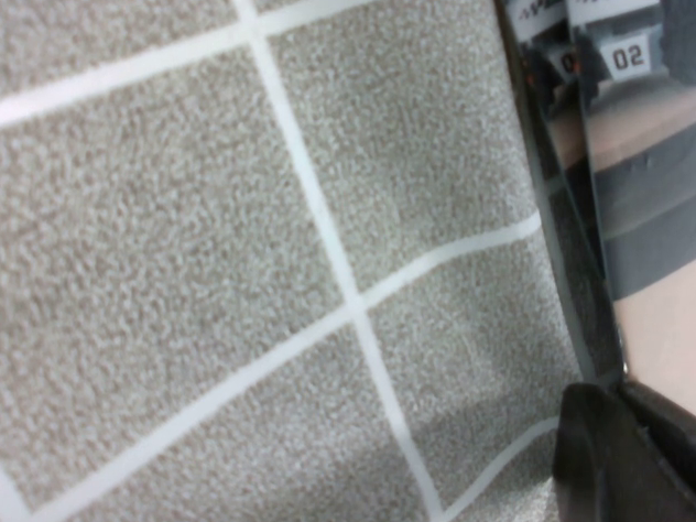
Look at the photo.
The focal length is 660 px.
- farther item, the spot at [405, 313] vs the spot at [140, 437]: The spot at [405, 313].
- closer: the spot at [117, 241] or the spot at [490, 381]: The spot at [117, 241].
- camera depth of the spot at [123, 183]: 2.9 inches.
- dist the spot at [400, 215] to the spot at [346, 78]: 0.8 inches.
